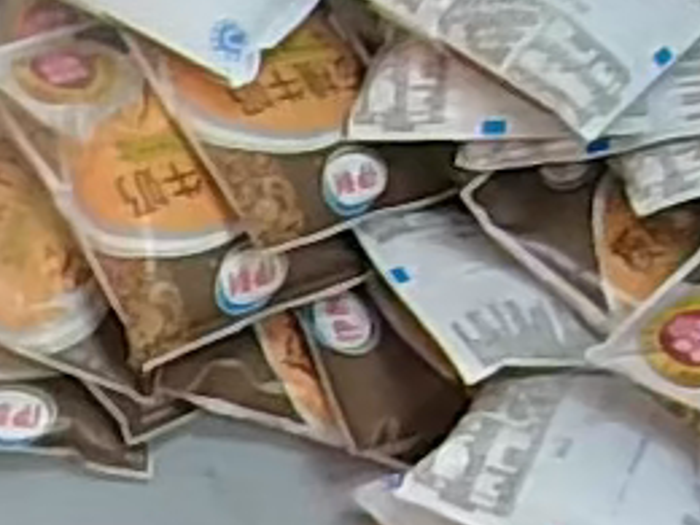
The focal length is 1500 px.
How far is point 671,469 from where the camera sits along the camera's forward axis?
485mm

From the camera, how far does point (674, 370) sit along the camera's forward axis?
48.6 centimetres

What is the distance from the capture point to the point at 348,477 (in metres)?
0.540

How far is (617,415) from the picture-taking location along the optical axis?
503mm

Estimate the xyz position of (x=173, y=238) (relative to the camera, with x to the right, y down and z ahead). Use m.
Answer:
(-0.060, -0.008, 0.504)

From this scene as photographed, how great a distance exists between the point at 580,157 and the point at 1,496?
0.232 metres

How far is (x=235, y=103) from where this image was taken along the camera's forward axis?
51.6cm

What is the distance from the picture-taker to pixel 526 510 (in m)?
0.470

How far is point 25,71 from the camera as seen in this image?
0.515 meters

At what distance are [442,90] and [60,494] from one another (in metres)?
0.194

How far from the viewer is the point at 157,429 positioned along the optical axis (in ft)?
1.753

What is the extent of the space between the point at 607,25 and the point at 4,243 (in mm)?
220

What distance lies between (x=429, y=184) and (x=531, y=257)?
0.157ft

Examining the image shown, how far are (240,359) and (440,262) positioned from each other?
0.077 m

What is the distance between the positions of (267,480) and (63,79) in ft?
0.520

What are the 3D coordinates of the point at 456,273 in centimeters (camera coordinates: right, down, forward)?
(3.5, 0.4, 52.5)

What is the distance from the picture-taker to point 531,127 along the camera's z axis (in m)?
0.530

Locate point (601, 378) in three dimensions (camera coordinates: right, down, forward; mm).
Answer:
(81, 38, 510)
